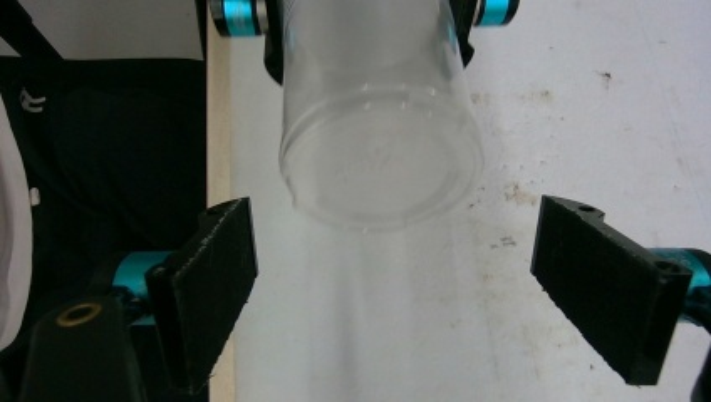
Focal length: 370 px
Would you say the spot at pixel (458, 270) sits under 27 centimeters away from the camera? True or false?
True.
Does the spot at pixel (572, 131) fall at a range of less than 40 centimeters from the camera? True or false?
True.
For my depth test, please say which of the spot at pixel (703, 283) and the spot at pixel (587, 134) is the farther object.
The spot at pixel (587, 134).
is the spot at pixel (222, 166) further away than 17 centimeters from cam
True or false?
True.
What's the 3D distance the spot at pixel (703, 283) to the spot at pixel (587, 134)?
21 centimeters.
